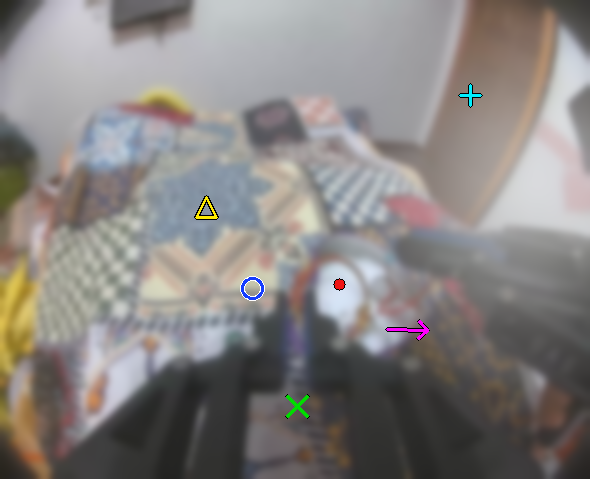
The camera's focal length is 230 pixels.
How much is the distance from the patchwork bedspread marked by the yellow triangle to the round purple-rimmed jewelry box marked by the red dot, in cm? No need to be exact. The distance separating the patchwork bedspread marked by the yellow triangle and the round purple-rimmed jewelry box marked by the red dot is roughly 14 cm.
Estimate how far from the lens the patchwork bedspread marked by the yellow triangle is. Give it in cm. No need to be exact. Looking through the camera, the patchwork bedspread marked by the yellow triangle is about 21 cm away.
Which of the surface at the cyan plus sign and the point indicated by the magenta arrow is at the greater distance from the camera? Comparing the point indicated by the magenta arrow and the surface at the cyan plus sign, the more distant object is the surface at the cyan plus sign.
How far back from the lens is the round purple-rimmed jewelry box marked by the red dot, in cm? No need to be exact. The distance between the lens and the round purple-rimmed jewelry box marked by the red dot is 17 cm.
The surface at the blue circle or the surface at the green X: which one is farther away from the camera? Comparing the surface at the blue circle with the surface at the green X, the object at greater depth is the surface at the blue circle.
